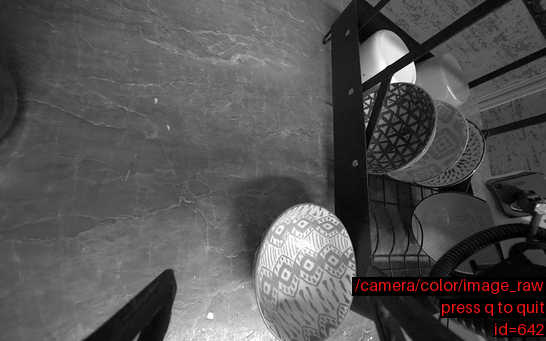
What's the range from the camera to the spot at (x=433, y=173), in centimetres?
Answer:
28.2 cm.
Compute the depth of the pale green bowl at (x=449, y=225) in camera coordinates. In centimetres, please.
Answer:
31.2 cm.
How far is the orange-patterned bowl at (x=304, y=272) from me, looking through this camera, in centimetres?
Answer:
22.5 cm.
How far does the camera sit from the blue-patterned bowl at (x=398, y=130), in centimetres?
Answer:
28.4 cm.
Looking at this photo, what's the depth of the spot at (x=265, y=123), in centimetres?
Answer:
25.8 cm.
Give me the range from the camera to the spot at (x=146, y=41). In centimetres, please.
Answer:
20.9 cm.
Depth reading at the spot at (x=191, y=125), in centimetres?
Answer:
21.4 cm.
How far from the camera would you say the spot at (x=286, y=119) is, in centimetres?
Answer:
27.4 cm.
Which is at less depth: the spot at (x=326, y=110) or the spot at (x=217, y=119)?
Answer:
The spot at (x=217, y=119).
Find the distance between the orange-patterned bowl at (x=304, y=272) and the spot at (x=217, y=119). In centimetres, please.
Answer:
19.8 cm.
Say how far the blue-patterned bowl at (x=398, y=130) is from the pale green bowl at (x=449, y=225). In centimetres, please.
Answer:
17.3 cm.
